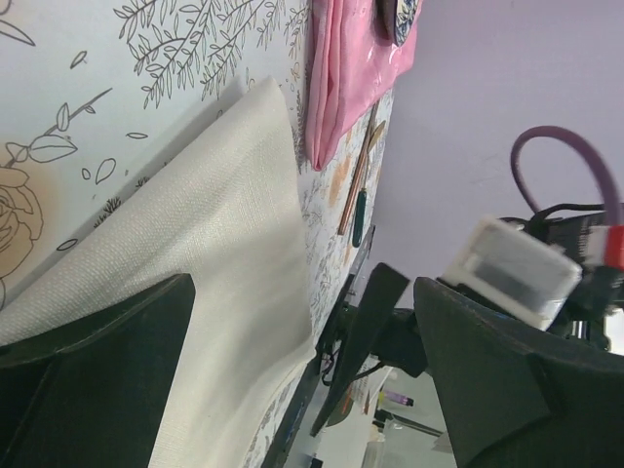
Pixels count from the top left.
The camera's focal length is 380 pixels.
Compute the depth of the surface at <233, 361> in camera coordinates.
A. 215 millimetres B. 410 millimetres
A.

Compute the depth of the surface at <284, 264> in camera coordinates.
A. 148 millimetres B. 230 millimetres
B.

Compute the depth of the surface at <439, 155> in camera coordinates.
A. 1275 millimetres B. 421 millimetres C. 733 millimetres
C.

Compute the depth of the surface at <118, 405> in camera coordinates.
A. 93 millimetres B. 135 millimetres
A.

